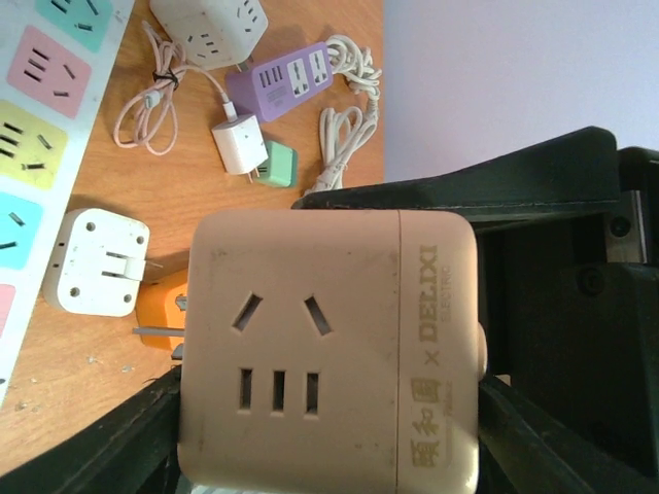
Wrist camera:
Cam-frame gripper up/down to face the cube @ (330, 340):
up
